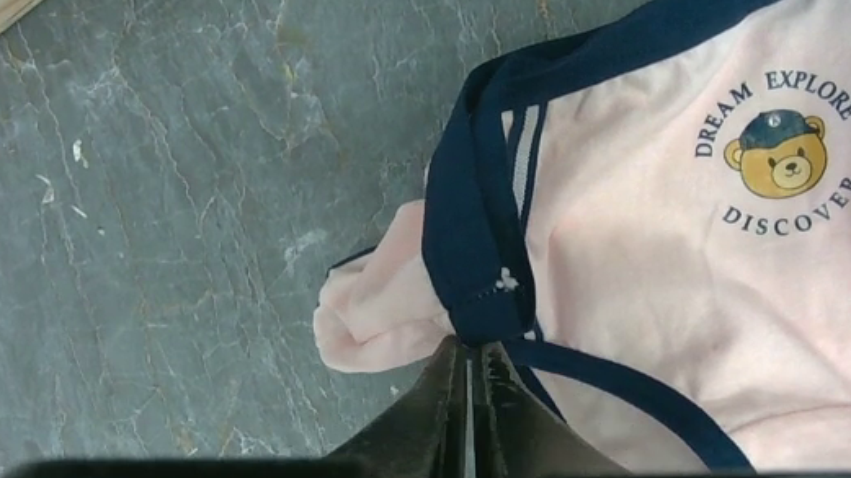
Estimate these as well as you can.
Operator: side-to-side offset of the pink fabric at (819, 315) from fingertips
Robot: right: 8.7 centimetres
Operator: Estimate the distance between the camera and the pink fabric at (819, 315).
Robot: ~16.0 centimetres
